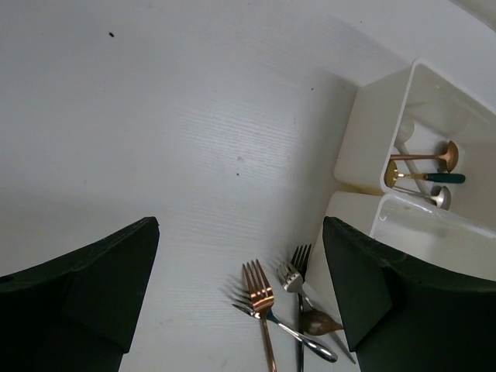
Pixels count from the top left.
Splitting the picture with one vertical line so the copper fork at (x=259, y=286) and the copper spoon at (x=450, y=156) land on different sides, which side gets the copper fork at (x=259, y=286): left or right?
left
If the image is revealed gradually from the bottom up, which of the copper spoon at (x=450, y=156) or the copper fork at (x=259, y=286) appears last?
the copper spoon
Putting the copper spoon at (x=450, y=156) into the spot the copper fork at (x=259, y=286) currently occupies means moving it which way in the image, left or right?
left
